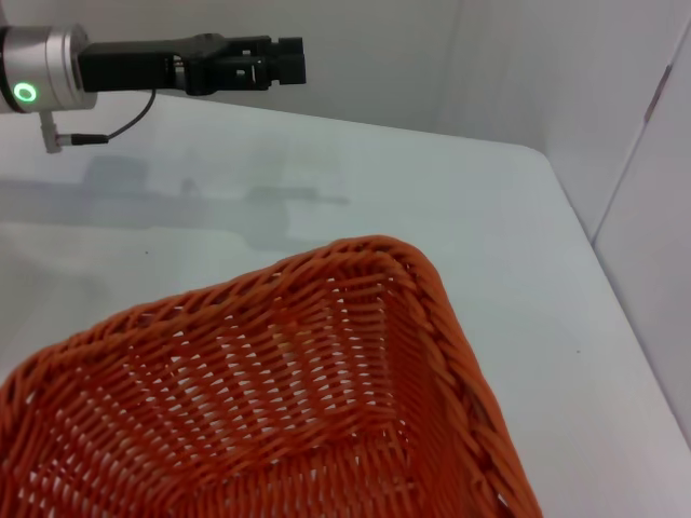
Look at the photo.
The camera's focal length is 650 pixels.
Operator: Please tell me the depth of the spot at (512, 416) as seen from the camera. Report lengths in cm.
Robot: That's 43.6 cm.
